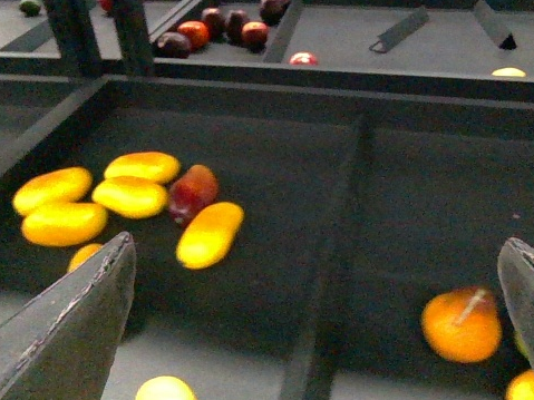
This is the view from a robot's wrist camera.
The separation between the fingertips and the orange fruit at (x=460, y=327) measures 17 inches.
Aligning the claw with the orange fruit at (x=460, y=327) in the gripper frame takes 7 inches right and 12 inches down.
